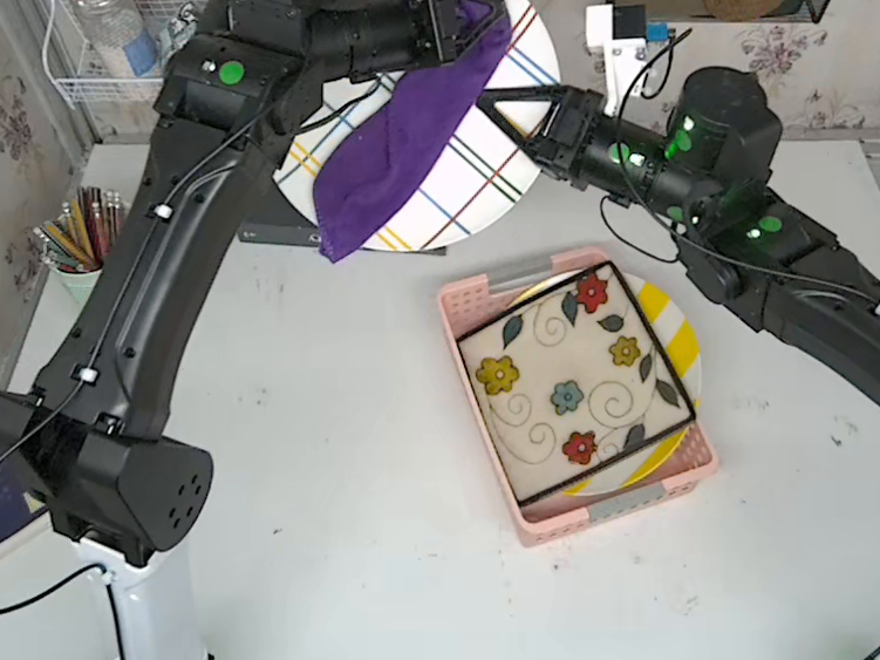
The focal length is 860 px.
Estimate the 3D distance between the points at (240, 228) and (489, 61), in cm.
25.8
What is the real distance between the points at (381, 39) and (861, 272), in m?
0.358
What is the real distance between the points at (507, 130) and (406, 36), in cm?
11.2
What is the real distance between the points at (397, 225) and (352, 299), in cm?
39.3
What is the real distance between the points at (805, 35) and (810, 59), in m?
0.043
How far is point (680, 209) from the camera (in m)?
0.628
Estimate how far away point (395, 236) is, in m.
0.685
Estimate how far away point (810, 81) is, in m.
1.217
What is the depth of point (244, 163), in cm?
49.6
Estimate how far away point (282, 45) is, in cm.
54.7
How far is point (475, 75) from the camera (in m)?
0.681
